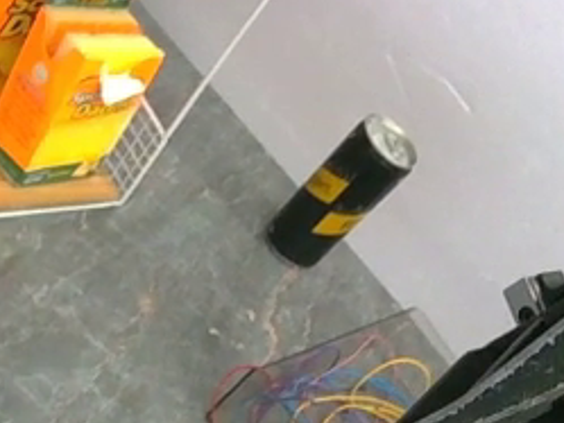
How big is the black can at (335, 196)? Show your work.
Physical size ≈ 15.2 cm
Edge pixels: (279, 253), (402, 130)
Size in the image = √((402 − 279)² + (253 − 130)²) = 174 px
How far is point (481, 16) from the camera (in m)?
0.787
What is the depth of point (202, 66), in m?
0.909
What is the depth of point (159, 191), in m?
0.730
